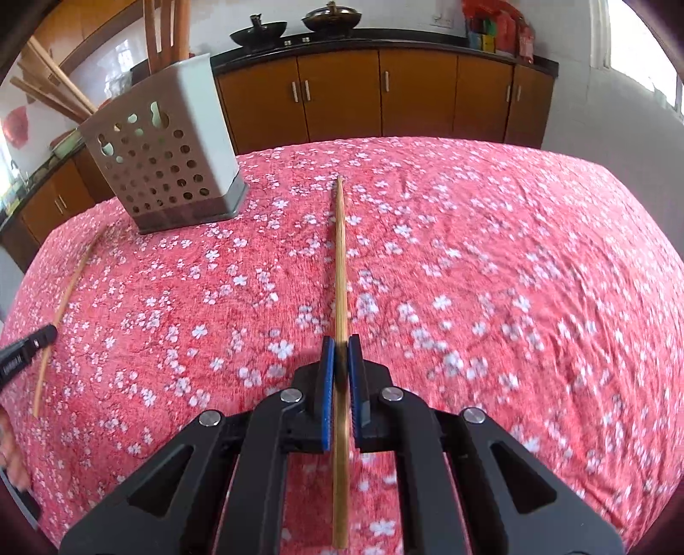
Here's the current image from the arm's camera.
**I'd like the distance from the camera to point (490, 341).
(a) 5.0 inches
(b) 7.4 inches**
a

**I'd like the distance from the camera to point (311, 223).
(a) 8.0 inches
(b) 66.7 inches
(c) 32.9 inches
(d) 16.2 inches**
a

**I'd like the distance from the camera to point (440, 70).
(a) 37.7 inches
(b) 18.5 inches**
a

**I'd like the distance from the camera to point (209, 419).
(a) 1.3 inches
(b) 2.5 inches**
b

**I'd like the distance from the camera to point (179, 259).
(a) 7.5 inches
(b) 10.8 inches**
a

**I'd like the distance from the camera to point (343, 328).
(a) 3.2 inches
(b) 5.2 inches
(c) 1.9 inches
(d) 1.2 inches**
b

